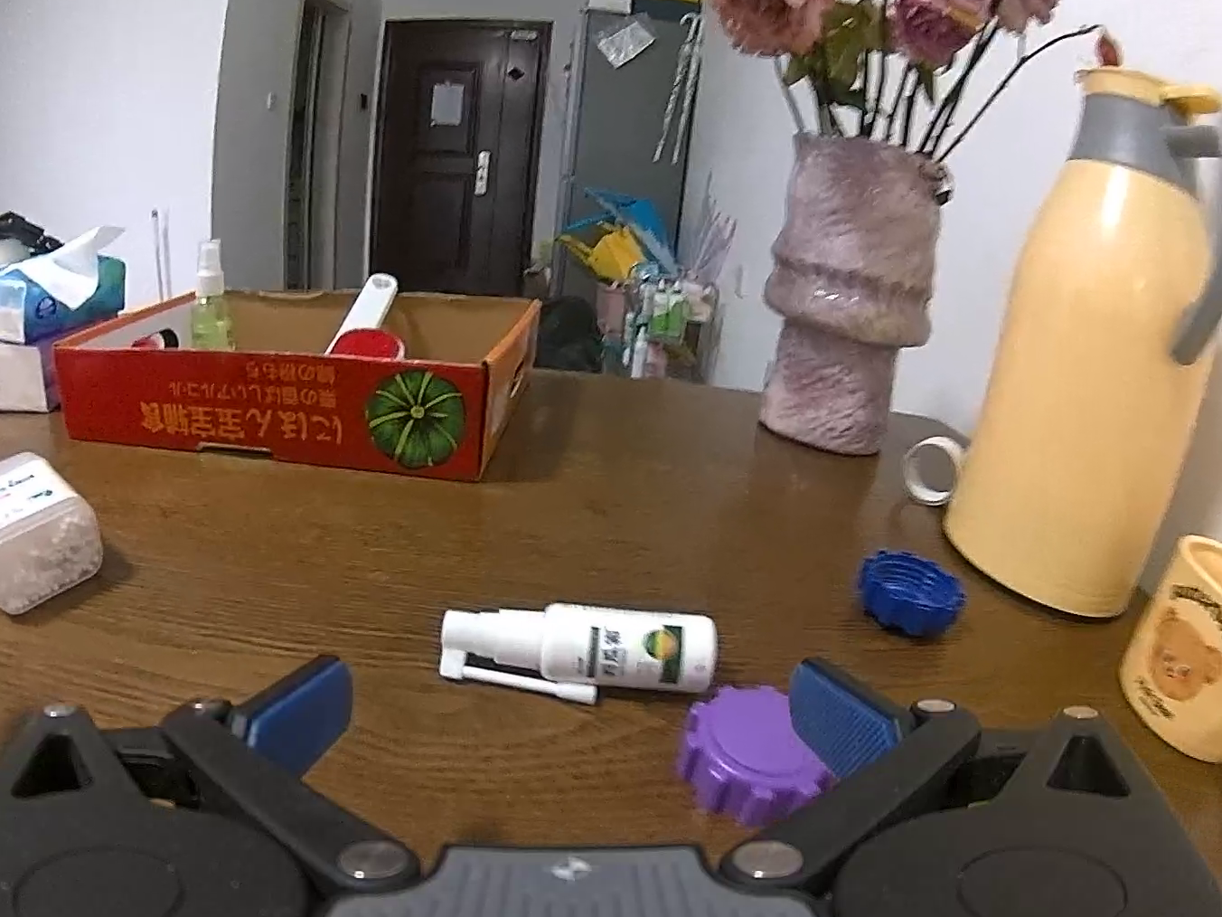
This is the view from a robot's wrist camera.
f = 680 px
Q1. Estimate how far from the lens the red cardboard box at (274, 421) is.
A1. approximately 37.6 cm

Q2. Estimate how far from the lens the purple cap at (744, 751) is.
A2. approximately 19.6 cm

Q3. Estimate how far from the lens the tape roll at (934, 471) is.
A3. approximately 43.6 cm

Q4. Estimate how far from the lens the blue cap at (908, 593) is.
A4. approximately 29.0 cm

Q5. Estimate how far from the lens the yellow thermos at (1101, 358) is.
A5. approximately 26.2 cm

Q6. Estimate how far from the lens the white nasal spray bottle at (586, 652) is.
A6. approximately 22.9 cm

